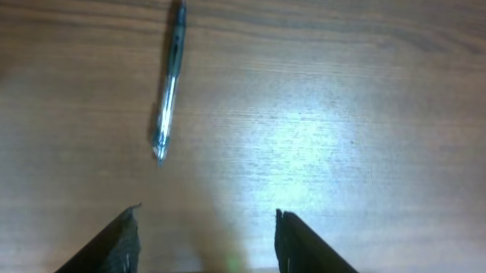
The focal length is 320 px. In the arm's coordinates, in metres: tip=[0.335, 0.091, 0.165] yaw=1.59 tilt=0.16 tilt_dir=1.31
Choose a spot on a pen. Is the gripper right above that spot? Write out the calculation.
Pen: pixel (176, 50)
Going straight down, the gripper lands at: (177, 56)
Error right in the picture ~ -0.001 m
Error up in the picture ~ 0.004 m
Picture right, in the arm's axes = (cos(yaw), sin(yaw)) = (cos(1.59), sin(1.59)) = (-0.019, 1.000)
Picture up, in the arm's axes = (-sin(yaw), cos(yaw)) = (-1.000, -0.019)
Move = error right * picture right + error up * picture up = -0.001 * (-0.019, 1.000) + 0.004 * (-1.000, -0.019) = (-0.004, -0.001) m
Goal = tip + move = (0.335, 0.091) + (-0.004, -0.001) = (0.331, 0.090) m
Distance to move = sqrt((-0.004)**2 + (-0.001)**2) = 0.004 m
Lined up (within 0.02 m)? 0.004 < 0.02, so yes
